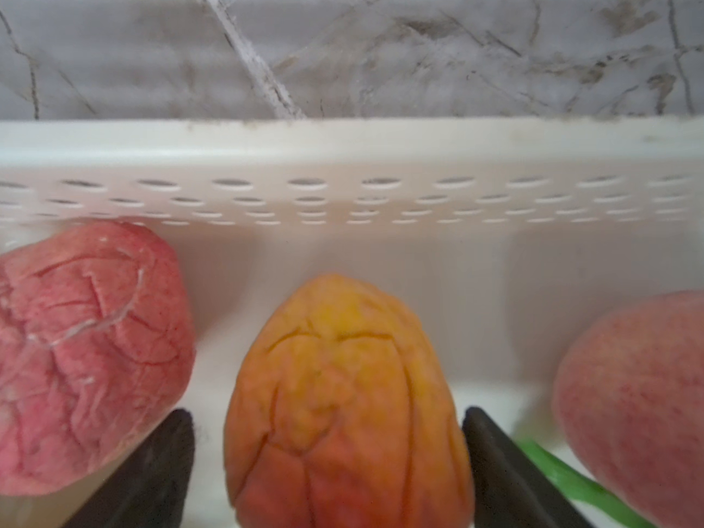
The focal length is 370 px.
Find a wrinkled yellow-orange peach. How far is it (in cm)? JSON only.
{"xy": [344, 442], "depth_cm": 7.3}
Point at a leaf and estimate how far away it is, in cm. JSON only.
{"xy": [580, 488], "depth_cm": 10.8}
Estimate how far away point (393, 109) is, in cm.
14.5
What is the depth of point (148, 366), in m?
0.091
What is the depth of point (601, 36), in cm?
15.0
